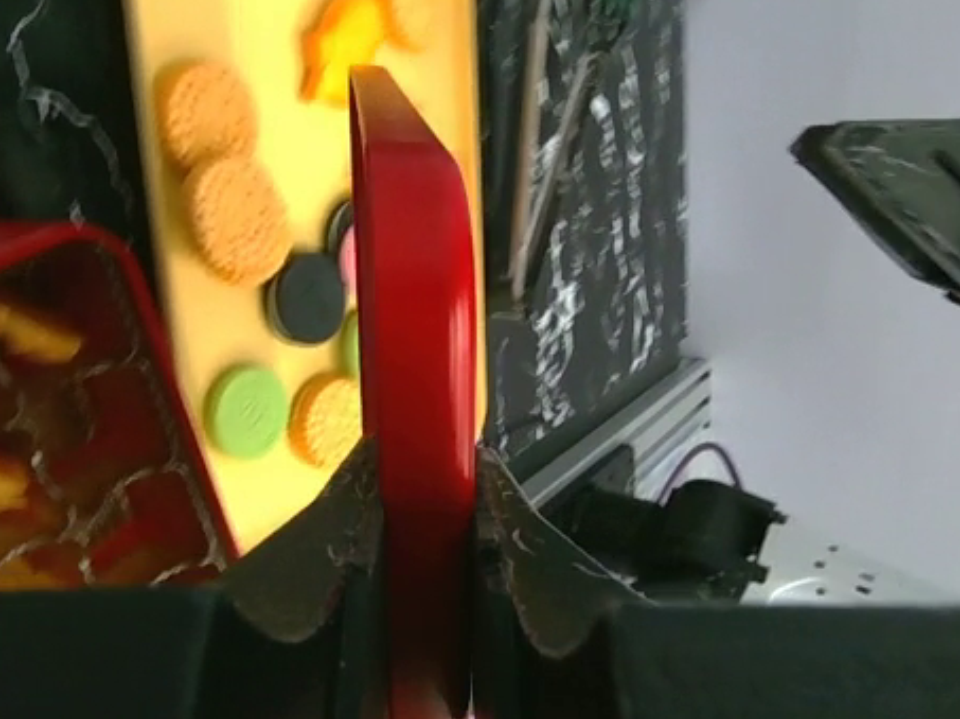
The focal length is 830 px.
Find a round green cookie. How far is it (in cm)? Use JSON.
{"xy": [246, 406], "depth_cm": 37.4}
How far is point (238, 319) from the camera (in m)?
0.373
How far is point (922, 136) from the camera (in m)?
0.276
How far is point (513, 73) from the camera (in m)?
0.539
